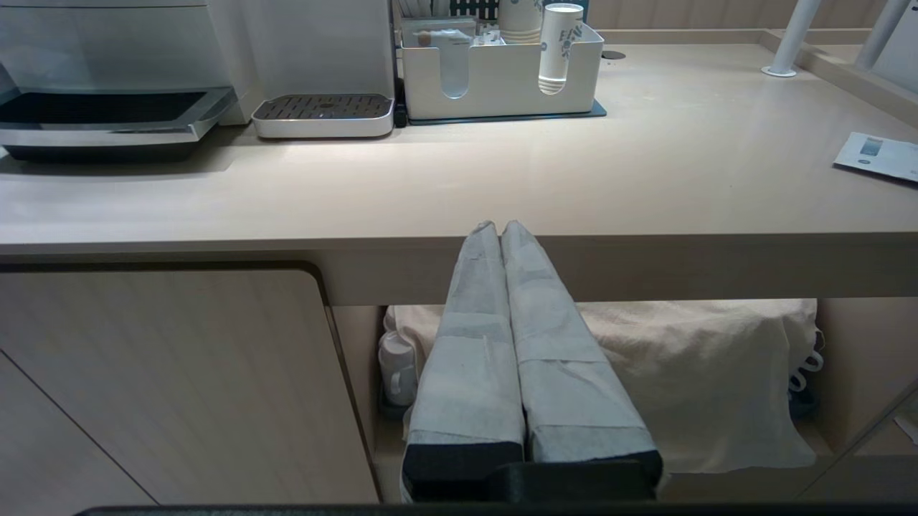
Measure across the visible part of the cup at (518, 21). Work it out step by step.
Actual span ≈ 6.3 cm
Edge pixels: (498, 21), (541, 21)
Apparent span = 541 - 498 = 43 px
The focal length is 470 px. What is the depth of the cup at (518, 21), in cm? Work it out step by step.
Distance from the camera = focal length * actual span / apparent span = 470 * 6.3 / 43 = 68.9 cm
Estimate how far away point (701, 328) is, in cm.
78.3
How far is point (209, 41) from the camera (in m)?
0.60
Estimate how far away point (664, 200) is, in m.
0.53
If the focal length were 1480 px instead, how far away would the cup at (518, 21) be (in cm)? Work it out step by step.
Distance from the camera = focal length * actual span / apparent span = 1480 * 6.3 / 43 = 216.8 cm
